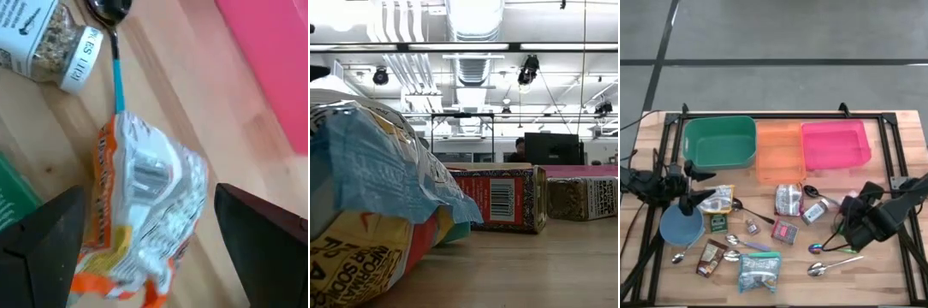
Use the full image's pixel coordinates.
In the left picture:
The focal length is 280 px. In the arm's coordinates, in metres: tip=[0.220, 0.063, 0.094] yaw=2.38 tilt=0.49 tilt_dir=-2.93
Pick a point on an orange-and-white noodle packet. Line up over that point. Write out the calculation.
Orange-and-white noodle packet: pixel (144, 209)
Going straight down, the gripper lands at: (130, 191)
Gap right in the image ≈ 0.009 m
Gap up in the image ≈ -0.011 m
Image right, in the arm's axes = (cos(yaw), sin(yaw)) = (cos(2.38), sin(2.38)) = (-0.724, 0.690)
Image up, in the arm's axes = (-sin(yaw), cos(yaw)) = (-0.690, -0.724)
Move = gap right × image right + gap up × image up = 0.009 × (-0.724, 0.690) + (-0.011) × (-0.690, -0.724) = (0.001, 0.014) m
New position = tip + move = (0.220, 0.063) + (0.001, 0.014) = (0.221, 0.077) m
Length of the move = √(0.001² + 0.014²) = 0.014 m
Lined up before the move (within 0.02 m)? 0.014 < 0.02, so yes
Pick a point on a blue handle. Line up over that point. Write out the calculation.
Blue handle: pixel (119, 87)
Going straight down, the gripper lands at: (130, 191)
Gap right in the image ≈ 0.012 m (measured in the arm's xy plane; from this camera angle, the point appears left of the landing spot)
Gap up in the image ≈ 0.073 m
Image right, in the arm's axes = (cos(yaw), sin(yaw)) = (cos(2.38), sin(2.38)) = (-0.724, 0.690)
Image up, in the arm's axes = (-sin(yaw), cos(yaw)) = (-0.690, -0.724)
Move = gap right × image right + gap up × image up = 0.012 × (-0.724, 0.690) + 0.073 × (-0.690, -0.724) = (-0.059, -0.045) m
New position = tip + move = (0.220, 0.063) + (-0.059, -0.045) = (0.161, 0.018) m
Length of the move = √((-0.059)² + (-0.045)²) = 0.074 m
Lined up before the move (within 0.02 m)? 0.074 ≥ 0.02, so no
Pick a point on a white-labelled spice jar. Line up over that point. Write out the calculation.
White-labelled spice jar: pixel (7, 38)
Going straight down, the gripper lands at: (130, 191)
Gap right in the image ≈ -0.064 m
Gap up in the image ≈ 0.084 m
Image right, in the arm's axes = (cos(yaw), sin(yaw)) = (cos(2.38), sin(2.38)) = (-0.724, 0.690)
Image up, in the arm's axes = (-sin(yaw), cos(yaw)) = (-0.690, -0.724)
Move = gap right × image right + gap up × image up = -0.064 × (-0.724, 0.690) + 0.084 × (-0.690, -0.724) = (-0.012, -0.105) m
New position = tip + move = (0.220, 0.063) + (-0.012, -0.105) = (0.208, -0.042) m
Length of the move = √((-0.012)² + (-0.105)²) = 0.106 m
Lined up before the move (within 0.02 m)? 0.106 ≥ 0.02, so no
